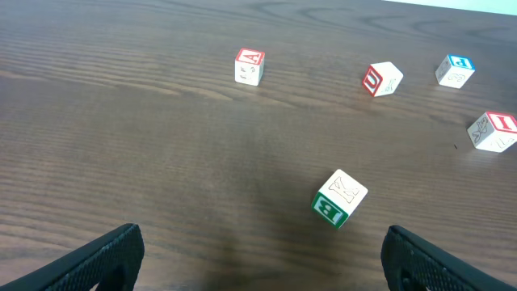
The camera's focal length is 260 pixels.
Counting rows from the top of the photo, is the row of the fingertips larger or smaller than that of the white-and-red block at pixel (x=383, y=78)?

larger

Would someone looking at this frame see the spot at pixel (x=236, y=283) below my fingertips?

yes

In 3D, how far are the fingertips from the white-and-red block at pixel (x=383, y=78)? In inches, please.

roughly 11.2 inches

